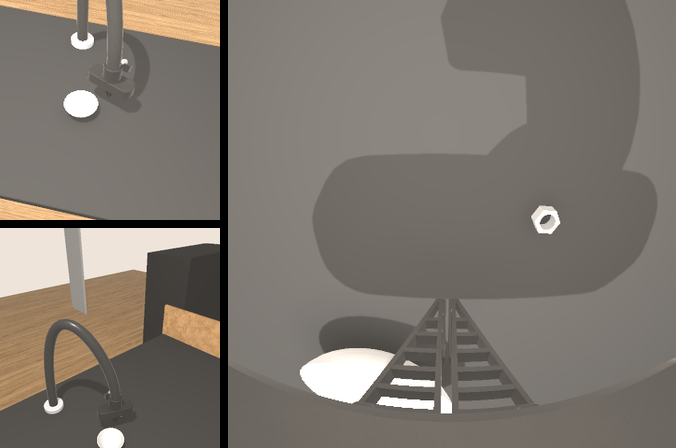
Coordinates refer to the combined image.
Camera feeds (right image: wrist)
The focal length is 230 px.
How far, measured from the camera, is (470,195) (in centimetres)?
8.5

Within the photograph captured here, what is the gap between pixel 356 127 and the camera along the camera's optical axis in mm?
73

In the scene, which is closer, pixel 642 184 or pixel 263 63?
pixel 263 63

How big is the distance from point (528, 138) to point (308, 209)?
0.09 m

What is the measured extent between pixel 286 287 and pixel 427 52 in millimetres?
140

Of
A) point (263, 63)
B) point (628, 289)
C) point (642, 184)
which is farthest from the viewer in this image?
point (628, 289)

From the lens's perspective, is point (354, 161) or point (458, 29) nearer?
point (458, 29)

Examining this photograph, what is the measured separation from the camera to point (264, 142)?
0.240ft

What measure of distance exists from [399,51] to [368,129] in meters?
0.03

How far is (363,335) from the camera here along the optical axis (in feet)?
0.41

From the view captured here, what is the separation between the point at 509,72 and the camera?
65 mm

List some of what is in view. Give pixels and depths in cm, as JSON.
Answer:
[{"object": "nut", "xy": [550, 223], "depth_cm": 8.7}, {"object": "bowl", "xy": [360, 382], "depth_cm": 14.7}]

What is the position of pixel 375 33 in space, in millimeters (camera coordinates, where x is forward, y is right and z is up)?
(58, -26, 66)

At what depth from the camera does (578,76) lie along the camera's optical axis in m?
0.06

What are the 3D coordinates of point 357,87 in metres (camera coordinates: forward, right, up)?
(0.067, -0.033, 0.048)

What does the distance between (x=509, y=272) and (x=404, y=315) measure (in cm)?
5.9

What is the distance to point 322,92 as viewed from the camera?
0.219ft

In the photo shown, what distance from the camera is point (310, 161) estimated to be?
0.08m
